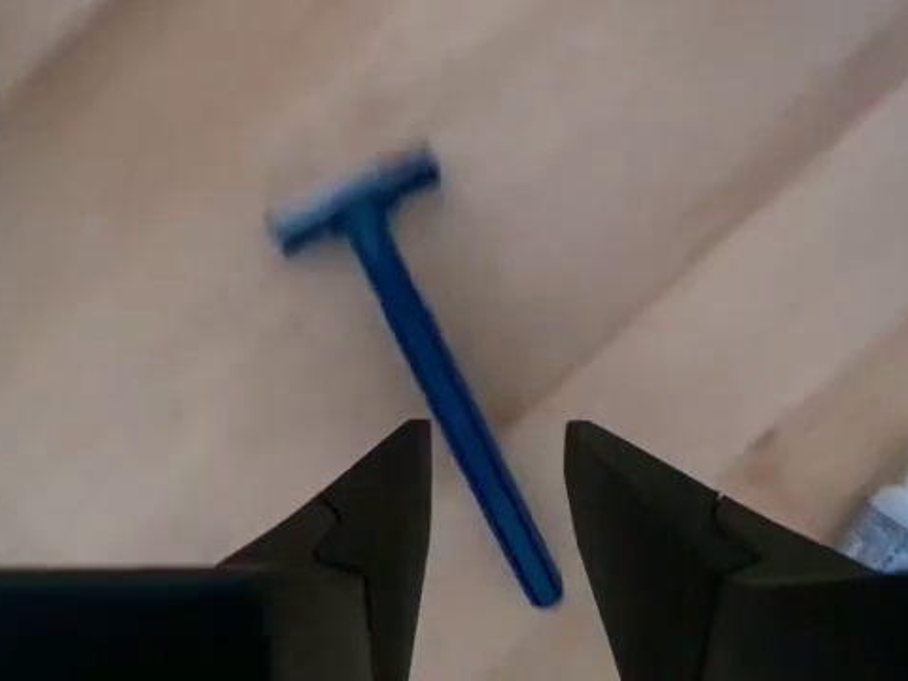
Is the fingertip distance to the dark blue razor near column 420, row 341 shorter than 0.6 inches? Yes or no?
No.
